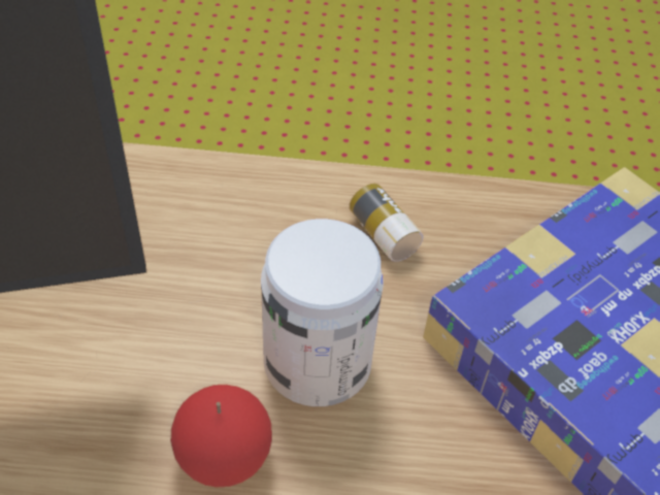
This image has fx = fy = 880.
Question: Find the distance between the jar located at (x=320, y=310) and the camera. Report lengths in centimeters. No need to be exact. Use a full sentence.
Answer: Measured from the camera, the jar located at (x=320, y=310) is 54 cm away.

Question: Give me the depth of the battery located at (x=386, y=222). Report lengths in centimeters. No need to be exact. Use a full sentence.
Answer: The distance between the lens and the battery located at (x=386, y=222) is 70 cm.

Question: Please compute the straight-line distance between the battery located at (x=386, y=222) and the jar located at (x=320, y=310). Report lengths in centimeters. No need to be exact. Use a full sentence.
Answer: The vector from the battery located at (x=386, y=222) to the jar located at (x=320, y=310) has a length of 18 cm.

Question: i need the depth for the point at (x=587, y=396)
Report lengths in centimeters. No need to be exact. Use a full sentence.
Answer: In camera coordinates, the point at (x=587, y=396) has a depth of 58 cm.

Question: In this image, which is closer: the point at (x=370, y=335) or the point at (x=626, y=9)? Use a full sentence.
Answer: Between the point at (x=370, y=335) and the point at (x=626, y=9), the lens is nearest to the point at (x=370, y=335).

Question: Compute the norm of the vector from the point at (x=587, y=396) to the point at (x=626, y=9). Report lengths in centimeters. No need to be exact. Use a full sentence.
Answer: The point at (x=587, y=396) and the point at (x=626, y=9) sit about 192 cm from each other.

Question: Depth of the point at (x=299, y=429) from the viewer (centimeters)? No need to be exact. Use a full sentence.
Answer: The z-distance from the camera to the point at (x=299, y=429) is 62 cm.

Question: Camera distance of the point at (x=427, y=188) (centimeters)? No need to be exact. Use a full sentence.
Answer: The point at (x=427, y=188) lies at roughly 77 cm from the camera.

